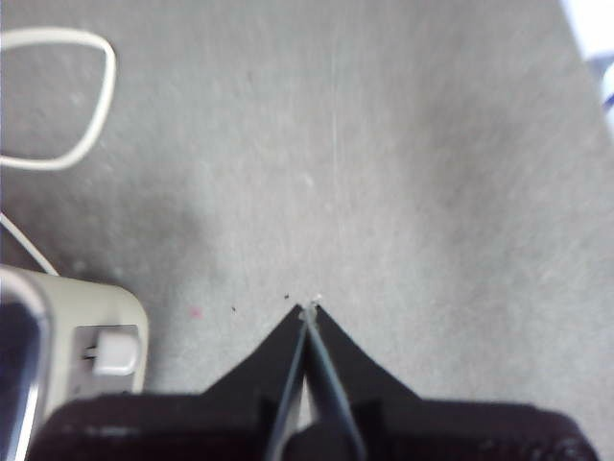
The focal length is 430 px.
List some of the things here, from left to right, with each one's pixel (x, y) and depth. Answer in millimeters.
1. white cable: [12, 38], 465 mm
2. beige electronic device: [62, 340], 255 mm

